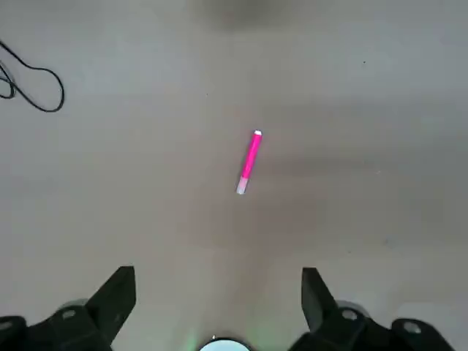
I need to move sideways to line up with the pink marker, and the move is 4 cm to the right.
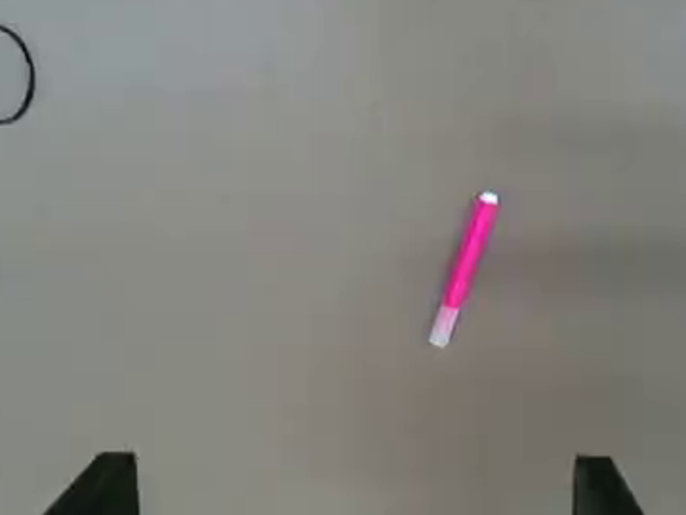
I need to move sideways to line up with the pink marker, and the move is 7 cm to the right.
